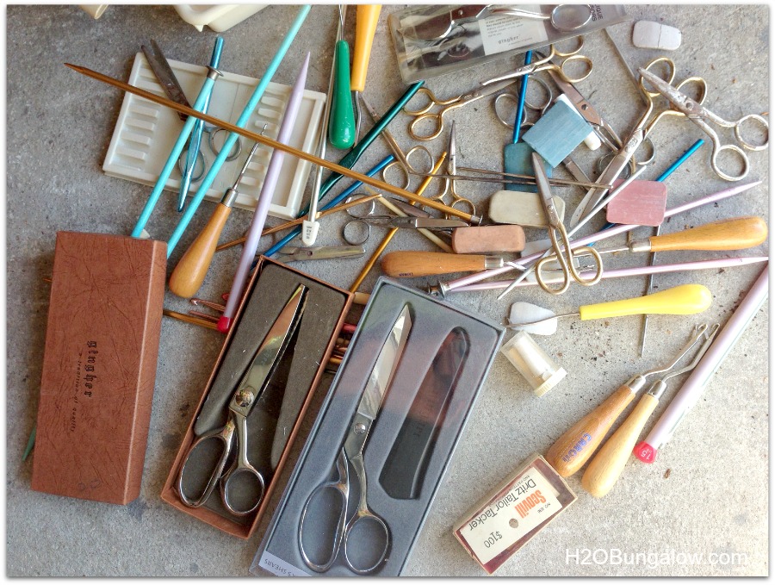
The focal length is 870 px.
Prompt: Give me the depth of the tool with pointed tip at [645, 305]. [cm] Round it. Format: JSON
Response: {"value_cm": 80}

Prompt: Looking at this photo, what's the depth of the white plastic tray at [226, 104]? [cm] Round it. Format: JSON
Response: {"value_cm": 82}

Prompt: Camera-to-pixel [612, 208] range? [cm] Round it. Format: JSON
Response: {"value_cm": 80}

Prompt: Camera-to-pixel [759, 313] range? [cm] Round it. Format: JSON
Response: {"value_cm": 82}

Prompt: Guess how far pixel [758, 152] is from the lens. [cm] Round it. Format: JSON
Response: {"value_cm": 82}

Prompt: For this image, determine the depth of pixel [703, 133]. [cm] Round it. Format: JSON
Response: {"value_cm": 82}

